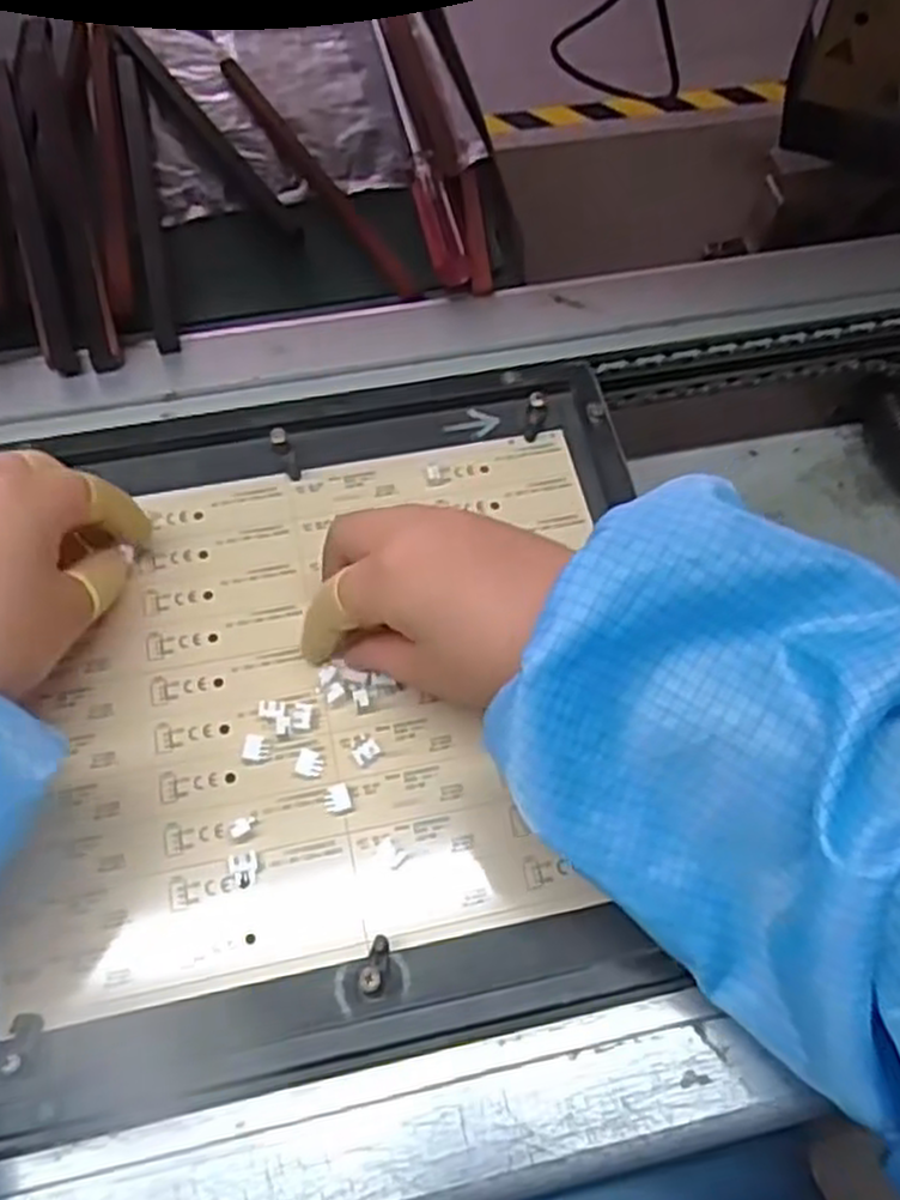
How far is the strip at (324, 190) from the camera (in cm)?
48.7
